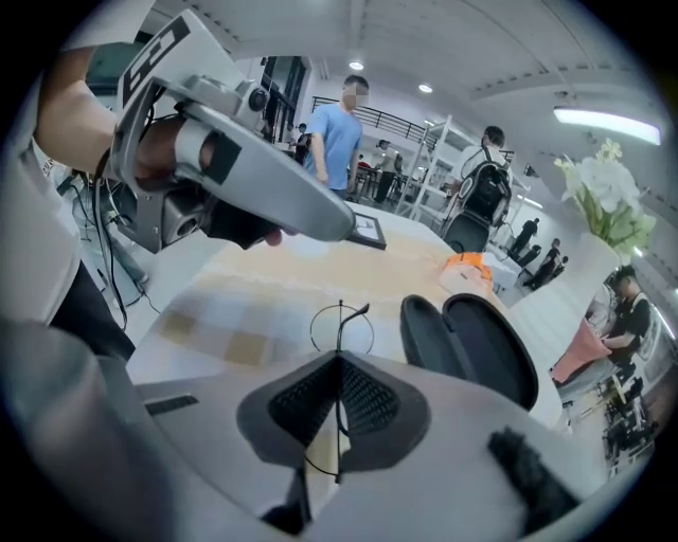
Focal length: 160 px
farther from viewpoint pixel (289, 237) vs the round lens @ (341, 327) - pixel (289, 237)
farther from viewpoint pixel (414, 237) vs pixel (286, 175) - pixel (414, 237)
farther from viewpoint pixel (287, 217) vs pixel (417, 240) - pixel (417, 240)
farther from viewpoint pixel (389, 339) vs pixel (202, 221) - pixel (389, 339)
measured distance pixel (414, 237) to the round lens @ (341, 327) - 44.9 cm
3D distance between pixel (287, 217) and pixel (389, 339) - 15.9 cm
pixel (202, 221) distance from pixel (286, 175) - 9.6 cm
